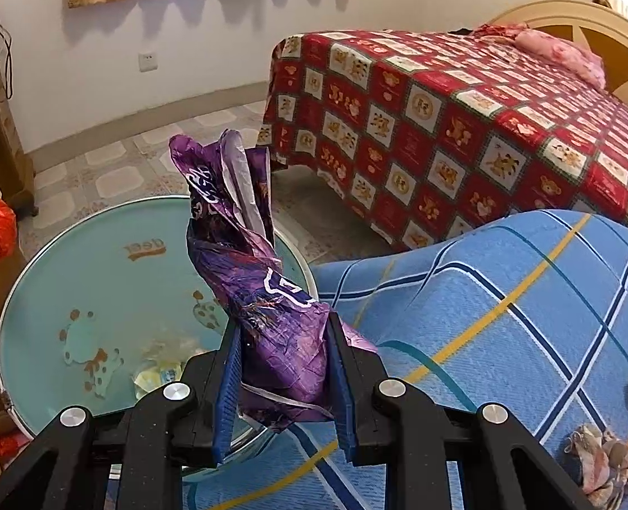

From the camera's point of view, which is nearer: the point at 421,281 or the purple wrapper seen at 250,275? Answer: purple wrapper seen at 250,275
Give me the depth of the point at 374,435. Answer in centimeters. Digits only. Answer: 6.6
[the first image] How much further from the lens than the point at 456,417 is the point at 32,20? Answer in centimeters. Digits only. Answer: 70.7
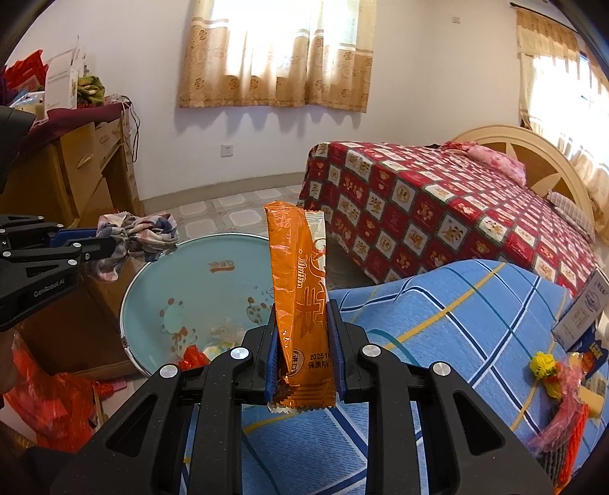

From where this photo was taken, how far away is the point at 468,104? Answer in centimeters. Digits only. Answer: 166.6
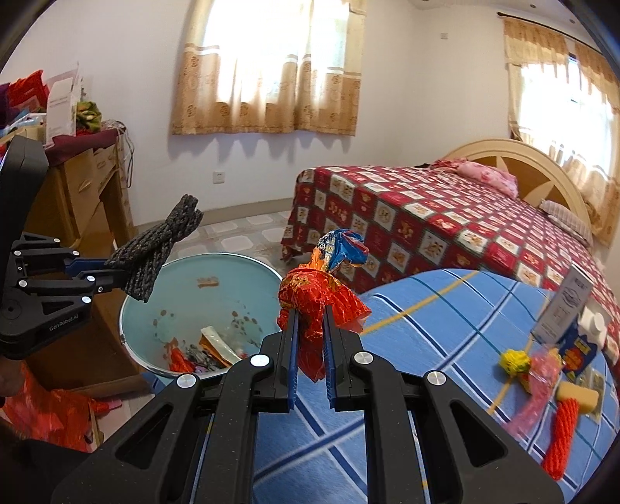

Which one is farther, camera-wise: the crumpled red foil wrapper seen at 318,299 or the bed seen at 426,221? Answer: bed
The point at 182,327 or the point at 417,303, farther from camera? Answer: point at 182,327
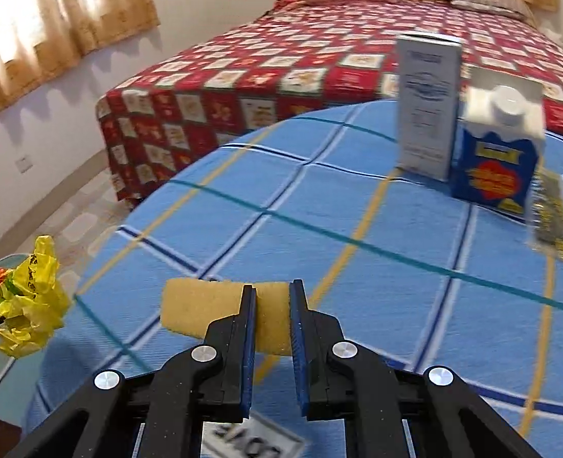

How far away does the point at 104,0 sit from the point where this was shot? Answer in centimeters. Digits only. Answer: 129.7
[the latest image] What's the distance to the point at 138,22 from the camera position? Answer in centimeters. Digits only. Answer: 157.3
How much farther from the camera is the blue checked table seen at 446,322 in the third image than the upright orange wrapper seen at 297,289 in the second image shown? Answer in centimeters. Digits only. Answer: 13.6
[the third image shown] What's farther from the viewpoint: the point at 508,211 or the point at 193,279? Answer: point at 508,211
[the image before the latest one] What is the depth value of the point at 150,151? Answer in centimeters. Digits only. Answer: 120.5
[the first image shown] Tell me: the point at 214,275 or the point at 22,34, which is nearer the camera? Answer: point at 214,275
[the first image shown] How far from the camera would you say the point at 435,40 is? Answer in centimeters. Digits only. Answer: 99.3
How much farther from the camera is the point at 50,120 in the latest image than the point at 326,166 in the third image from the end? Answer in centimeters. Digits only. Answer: 38.0
